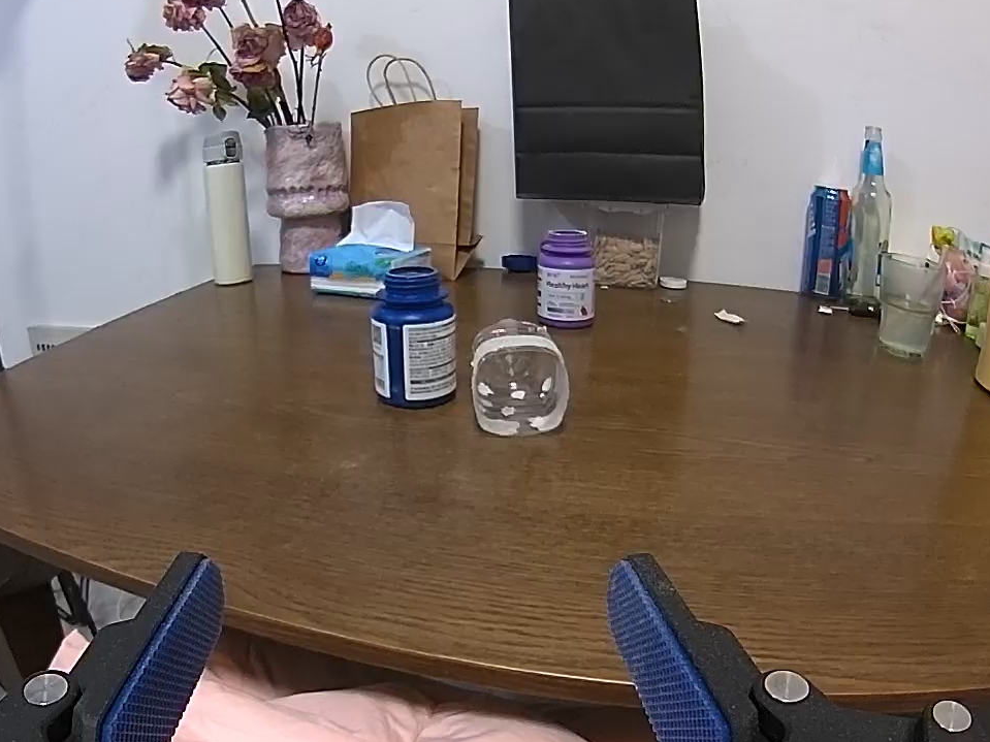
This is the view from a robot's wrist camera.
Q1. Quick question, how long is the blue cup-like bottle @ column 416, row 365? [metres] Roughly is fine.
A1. About 0.10 metres

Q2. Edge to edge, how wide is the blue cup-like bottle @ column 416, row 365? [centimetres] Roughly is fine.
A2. About 6 centimetres

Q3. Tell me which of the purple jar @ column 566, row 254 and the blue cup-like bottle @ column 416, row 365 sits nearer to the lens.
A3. The blue cup-like bottle

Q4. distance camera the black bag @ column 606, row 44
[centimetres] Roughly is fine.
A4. About 71 centimetres

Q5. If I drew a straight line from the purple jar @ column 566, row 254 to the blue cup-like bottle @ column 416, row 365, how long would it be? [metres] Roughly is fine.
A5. About 0.27 metres

